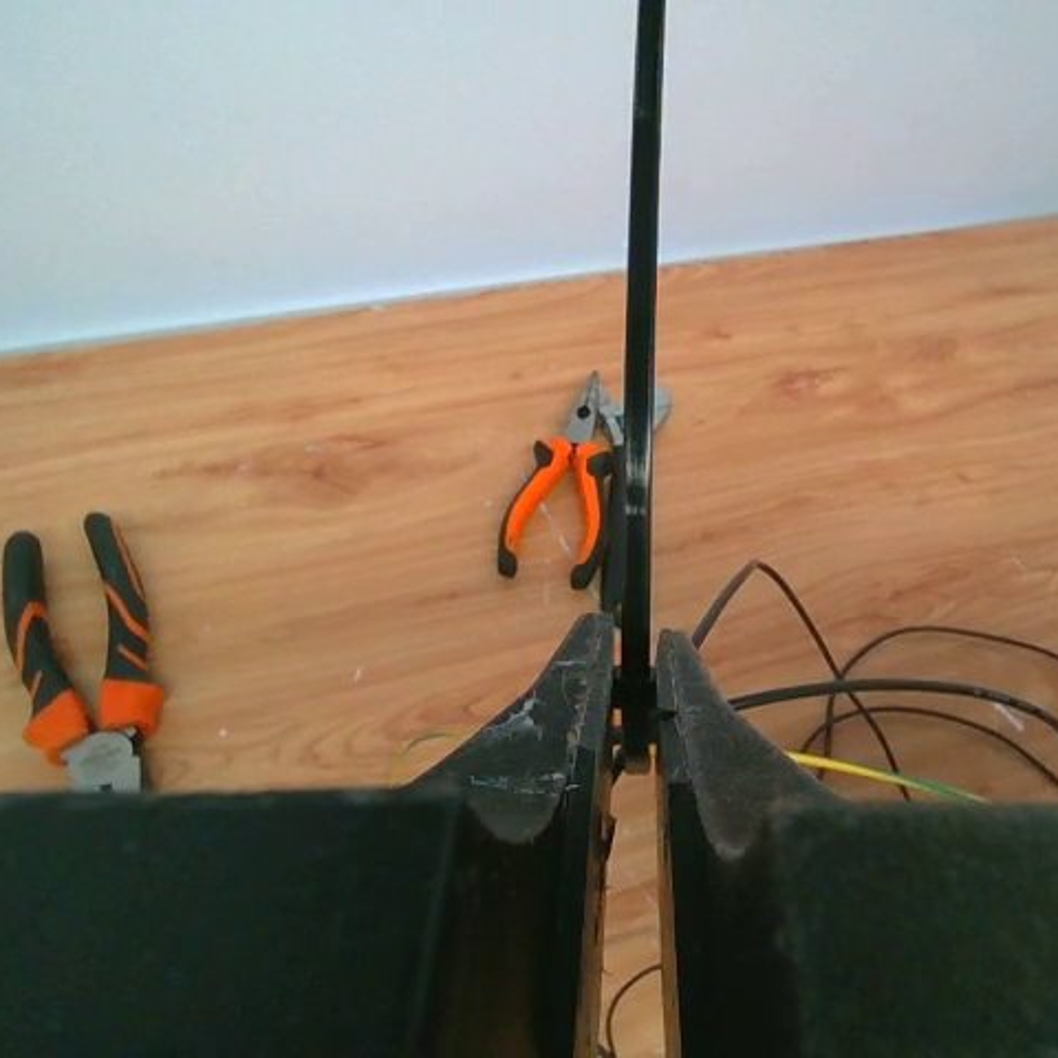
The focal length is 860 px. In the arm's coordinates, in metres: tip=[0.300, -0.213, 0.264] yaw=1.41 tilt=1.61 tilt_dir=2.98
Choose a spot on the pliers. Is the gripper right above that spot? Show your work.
Pliers: at (100, 754)
Where the gripper would land: (595, 1013)
Error right in the picture ~ -0.218 m
Error up in the picture ~ 0.086 m
Picture right, in the arm's axes = (cos(yaw), sin(yaw)) = (cos(1.41), sin(1.41)) = (0.160, 0.987)
Picture up, in the arm's axes = (-sin(yaw), cos(yaw)) = (-0.987, 0.160)
Move = error right * picture right + error up * picture up = -0.218 * (0.160, 0.987) + 0.086 * (-0.987, 0.160) = (-0.120, -0.201) m
Goal = tip + move = (0.300, -0.213) + (-0.120, -0.201) = (0.180, -0.414) m
Length of the move = sqrt((-0.120)**2 + (-0.201)**2) = 0.234 m
Lined up (within 0.02 m)? 0.234 >= 0.02, so no
